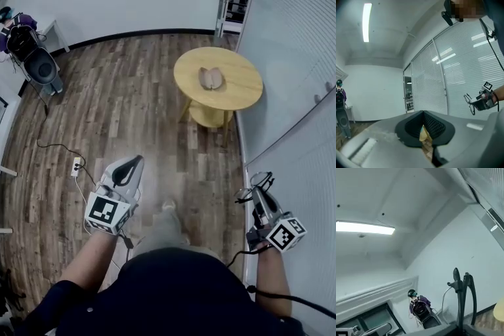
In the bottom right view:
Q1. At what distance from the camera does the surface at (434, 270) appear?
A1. Around 3.1m

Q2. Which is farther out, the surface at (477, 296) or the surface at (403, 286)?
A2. The surface at (403, 286)

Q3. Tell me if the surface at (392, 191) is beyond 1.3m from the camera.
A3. Yes

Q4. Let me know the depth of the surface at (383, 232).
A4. Around 2.4m

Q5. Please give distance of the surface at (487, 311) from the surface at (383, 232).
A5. Around 3.1m

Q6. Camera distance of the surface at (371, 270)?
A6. Around 3.3m

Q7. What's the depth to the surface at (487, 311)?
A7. Around 2.0m

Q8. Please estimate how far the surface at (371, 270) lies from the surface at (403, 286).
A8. Around 1.1m

